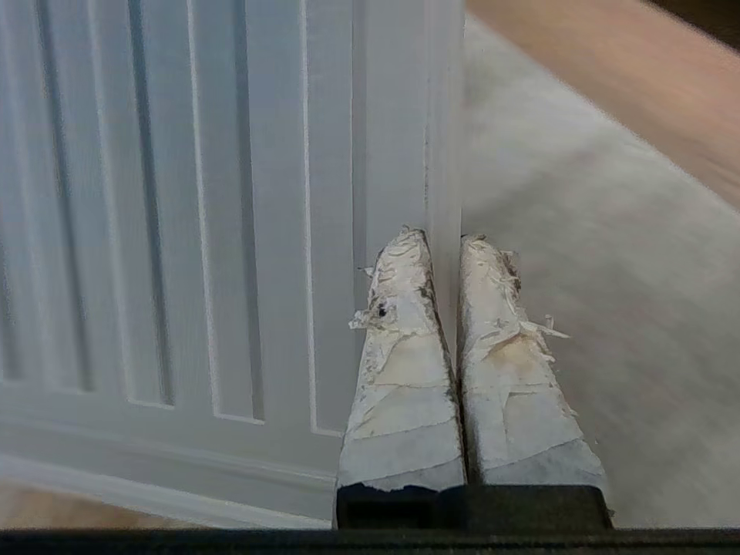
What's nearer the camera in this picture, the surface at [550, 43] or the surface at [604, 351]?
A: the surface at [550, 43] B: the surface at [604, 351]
B
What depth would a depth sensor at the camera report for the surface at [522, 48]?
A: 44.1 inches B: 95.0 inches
A
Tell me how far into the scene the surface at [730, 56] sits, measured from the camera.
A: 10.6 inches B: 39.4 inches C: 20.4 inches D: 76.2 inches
B
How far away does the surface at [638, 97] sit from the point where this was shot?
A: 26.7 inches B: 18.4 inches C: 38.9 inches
C
